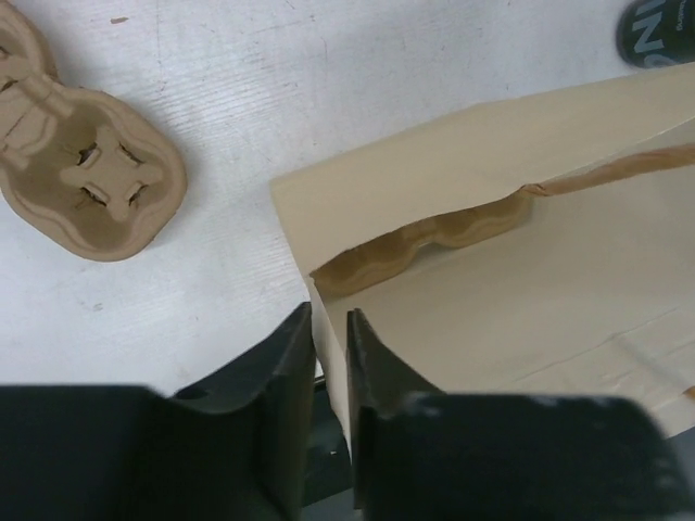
d(the spot at pixel 64,103, the carrier at 92,185) (m) = 0.066
d(the spot at pixel 154,223, the spot at pixel 52,67) (m) = 0.118
d(the spot at pixel 440,245, the spot at pixel 419,498) (m) = 0.372
d(the spot at pixel 514,78, the spot at pixel 357,256) (m) = 0.221
which nearer the spot at pixel 52,67 vs the spot at pixel 357,256 = spot at pixel 52,67
